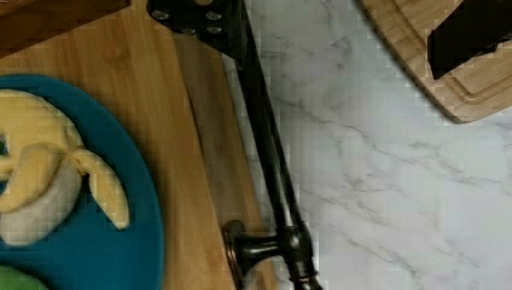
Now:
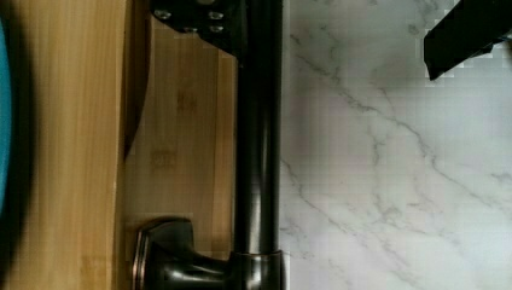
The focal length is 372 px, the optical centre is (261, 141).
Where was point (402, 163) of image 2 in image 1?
[356, 151]
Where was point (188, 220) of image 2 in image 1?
[240, 221]
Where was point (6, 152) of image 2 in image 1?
[157, 204]
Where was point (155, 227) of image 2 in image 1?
[230, 226]
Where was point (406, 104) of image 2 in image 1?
[349, 114]
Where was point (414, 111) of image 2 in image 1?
[355, 117]
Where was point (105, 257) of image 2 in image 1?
[218, 246]
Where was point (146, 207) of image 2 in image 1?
[222, 217]
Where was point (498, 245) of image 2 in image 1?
[423, 185]
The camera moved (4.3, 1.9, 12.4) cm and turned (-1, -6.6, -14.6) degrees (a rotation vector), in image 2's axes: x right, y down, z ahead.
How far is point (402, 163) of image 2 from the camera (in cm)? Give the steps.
Same point in image 1: (356, 151)
Lens distortion: small
Without the rotation = (356, 151) rotated by (1, 6.6, 14.6) degrees = (398, 175)
Parallax in y = 175 − 163 = 12 px
Pixels from centre = 175 − 141 = 34 px
Depth = (focal length × move down − pixels from centre × move ahead) ÷ parallax = (372 × 1.9 − 34 × 12.4) ÷ 12 = (706.8 − 421.6) ÷ 12 = 285.2 ÷ 12 = 23.8 cm
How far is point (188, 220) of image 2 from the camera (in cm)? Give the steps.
Same point in image 1: (240, 221)
Lens distortion: small
Without the rotation = (240, 221) rotated by (1, 6.6, 14.6) degrees = (264, 212)
Parallax in x = 264 − 188 = 76 px
Pixels from centre = 264 − 261 = 3 px
Depth = (focal length × move right − pixels from centre × move ahead) ÷ parallax = (372 × 4.3 − 3 × 12.4) ÷ 76 = (1599.6 − 37.2) ÷ 76 = 1562.4 ÷ 76 = 20.6 cm
